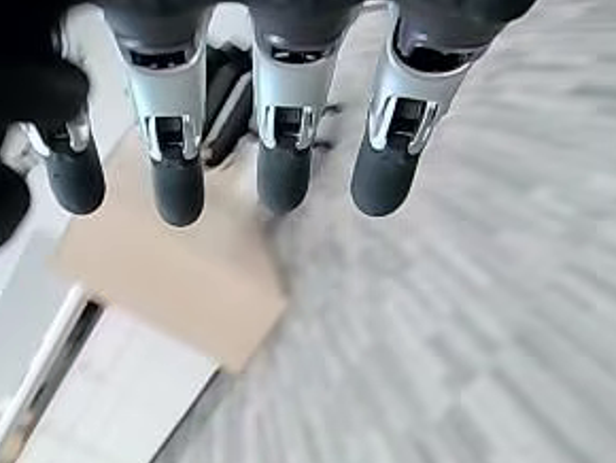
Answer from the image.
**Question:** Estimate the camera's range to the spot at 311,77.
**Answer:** 158 millimetres

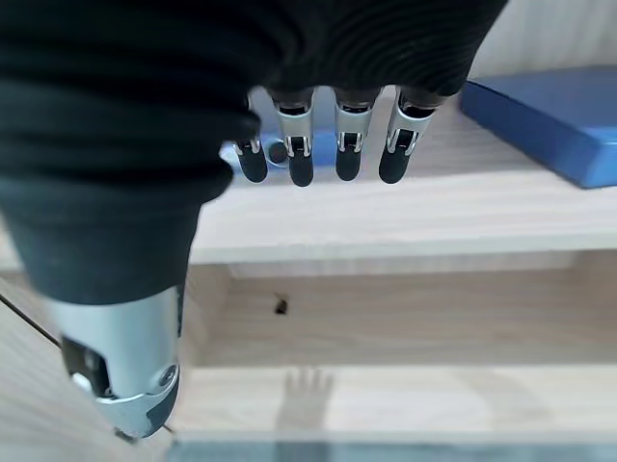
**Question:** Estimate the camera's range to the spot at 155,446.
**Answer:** 452 millimetres

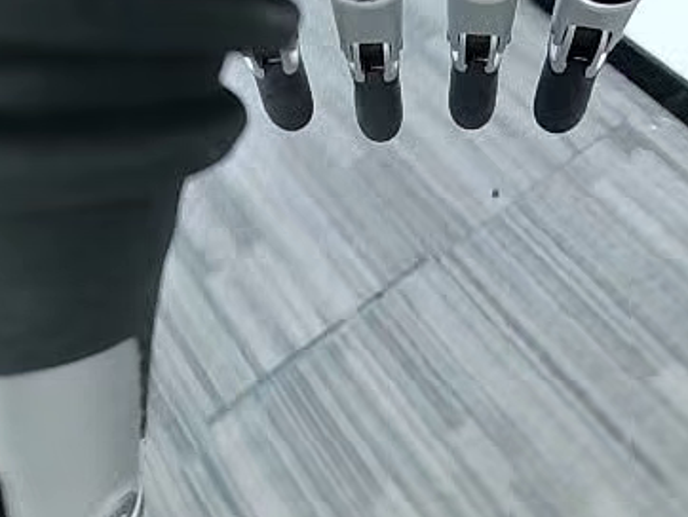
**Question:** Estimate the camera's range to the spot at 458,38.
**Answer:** 146 millimetres

